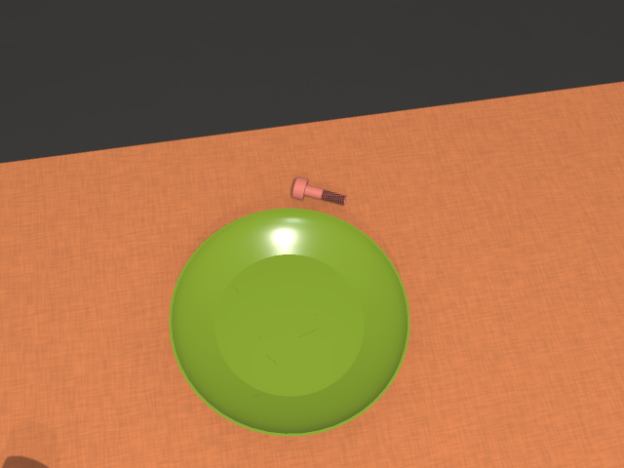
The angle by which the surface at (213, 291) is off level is 25°.
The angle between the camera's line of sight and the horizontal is 63°.
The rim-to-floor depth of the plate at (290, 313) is 15 mm.
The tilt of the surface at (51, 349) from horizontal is 0°.
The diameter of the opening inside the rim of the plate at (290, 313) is 142 mm.
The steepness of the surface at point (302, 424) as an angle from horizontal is 36°.
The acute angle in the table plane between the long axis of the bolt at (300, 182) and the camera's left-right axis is 16°.
